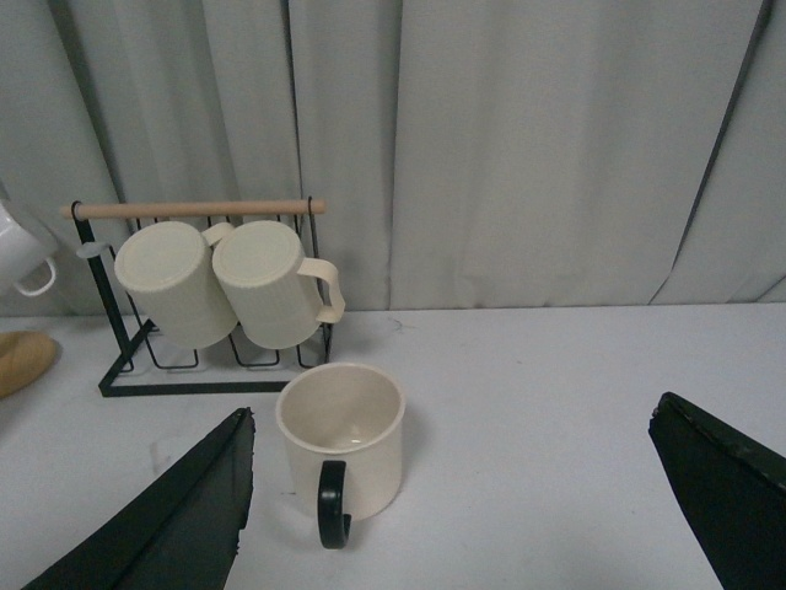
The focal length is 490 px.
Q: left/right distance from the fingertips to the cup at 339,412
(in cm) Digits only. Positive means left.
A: 5.6
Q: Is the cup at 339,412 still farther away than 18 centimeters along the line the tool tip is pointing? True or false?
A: true
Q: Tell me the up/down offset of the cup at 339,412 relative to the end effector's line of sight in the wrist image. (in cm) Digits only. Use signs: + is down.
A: 22.5
